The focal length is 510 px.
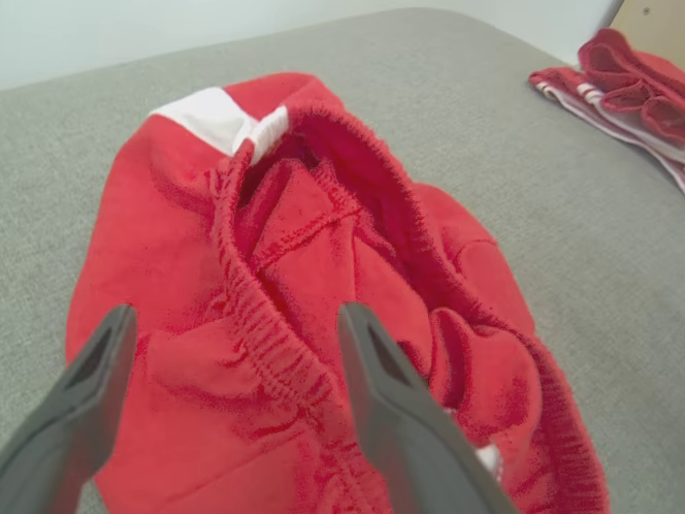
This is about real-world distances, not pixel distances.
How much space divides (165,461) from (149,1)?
0.515 metres

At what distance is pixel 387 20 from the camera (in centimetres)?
53.3

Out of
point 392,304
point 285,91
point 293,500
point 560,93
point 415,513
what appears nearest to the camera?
point 415,513

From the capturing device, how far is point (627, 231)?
0.338 metres

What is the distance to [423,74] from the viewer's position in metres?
0.432

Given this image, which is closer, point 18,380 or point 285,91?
point 18,380

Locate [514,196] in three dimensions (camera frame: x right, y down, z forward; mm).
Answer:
(99, -35, 328)

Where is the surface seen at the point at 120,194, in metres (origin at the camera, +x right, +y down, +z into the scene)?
(-0.087, -0.025, 0.187)

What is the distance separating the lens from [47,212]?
223mm

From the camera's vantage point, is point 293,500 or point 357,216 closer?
point 293,500

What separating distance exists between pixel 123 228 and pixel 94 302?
3.1cm

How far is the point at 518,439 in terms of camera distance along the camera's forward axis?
0.158 m

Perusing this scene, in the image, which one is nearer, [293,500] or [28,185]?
[293,500]

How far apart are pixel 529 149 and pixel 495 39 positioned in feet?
0.717

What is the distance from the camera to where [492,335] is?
0.180 m

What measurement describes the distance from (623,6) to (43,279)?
135.3 centimetres

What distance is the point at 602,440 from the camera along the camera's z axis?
0.750ft

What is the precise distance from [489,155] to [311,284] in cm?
22.9

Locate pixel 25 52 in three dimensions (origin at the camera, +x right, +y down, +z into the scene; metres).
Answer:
(-0.302, -0.201, 0.445)

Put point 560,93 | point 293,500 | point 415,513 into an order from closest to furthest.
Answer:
point 415,513, point 293,500, point 560,93

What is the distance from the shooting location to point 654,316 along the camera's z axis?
29.3 centimetres

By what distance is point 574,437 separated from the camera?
18.2 cm

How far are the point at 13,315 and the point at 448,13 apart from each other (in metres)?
0.565
